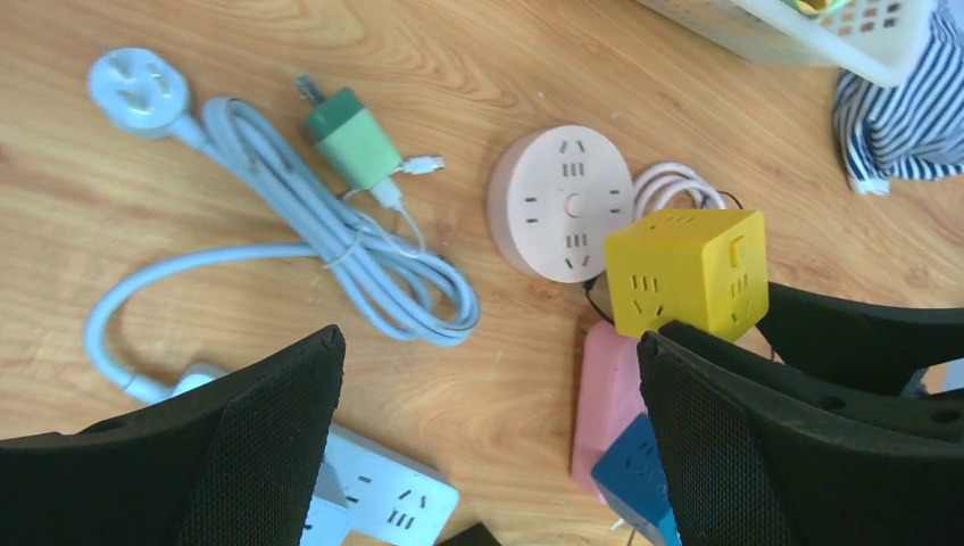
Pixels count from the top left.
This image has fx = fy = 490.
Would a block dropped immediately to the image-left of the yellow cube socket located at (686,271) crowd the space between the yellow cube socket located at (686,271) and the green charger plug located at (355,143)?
yes
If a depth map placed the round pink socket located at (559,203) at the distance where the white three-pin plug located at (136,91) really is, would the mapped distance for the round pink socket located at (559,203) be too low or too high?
too low
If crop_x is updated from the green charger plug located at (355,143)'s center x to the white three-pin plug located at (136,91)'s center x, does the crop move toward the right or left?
left
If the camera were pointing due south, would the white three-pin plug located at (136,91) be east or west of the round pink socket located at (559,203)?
east
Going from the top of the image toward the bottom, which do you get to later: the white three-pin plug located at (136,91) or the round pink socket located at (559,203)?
the round pink socket
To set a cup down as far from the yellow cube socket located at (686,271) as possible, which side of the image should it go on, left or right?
left
